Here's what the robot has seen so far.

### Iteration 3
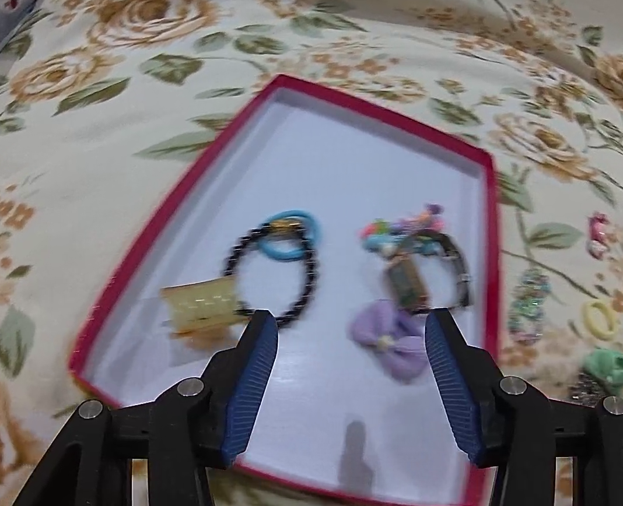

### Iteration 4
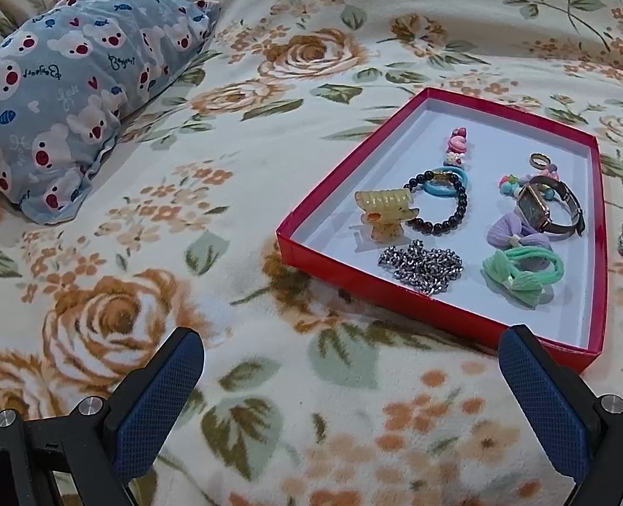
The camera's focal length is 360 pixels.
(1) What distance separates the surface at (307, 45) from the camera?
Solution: around 55.5 centimeters
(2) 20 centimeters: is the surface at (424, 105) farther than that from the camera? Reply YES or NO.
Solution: YES
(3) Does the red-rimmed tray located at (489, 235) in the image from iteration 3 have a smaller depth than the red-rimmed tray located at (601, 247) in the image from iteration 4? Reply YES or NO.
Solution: NO
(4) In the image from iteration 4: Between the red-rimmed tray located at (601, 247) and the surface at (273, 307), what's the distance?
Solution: around 24.1 centimeters
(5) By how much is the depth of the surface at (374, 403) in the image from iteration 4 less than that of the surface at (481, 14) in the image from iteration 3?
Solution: 26.3 centimeters
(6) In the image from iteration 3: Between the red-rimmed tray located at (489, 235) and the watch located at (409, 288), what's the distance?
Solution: around 9.0 centimeters
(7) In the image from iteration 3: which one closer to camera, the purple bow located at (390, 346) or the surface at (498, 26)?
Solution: the purple bow located at (390, 346)
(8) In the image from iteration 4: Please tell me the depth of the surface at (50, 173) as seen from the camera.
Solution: around 37.1 centimeters
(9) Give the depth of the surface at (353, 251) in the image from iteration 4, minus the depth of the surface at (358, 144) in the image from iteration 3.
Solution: -4.8 centimeters
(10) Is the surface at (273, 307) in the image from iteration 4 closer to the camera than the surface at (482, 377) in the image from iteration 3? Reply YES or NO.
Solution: NO
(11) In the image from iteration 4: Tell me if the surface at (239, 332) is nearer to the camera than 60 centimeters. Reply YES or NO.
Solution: YES
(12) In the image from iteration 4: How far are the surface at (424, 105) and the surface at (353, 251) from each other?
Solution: around 24.3 centimeters
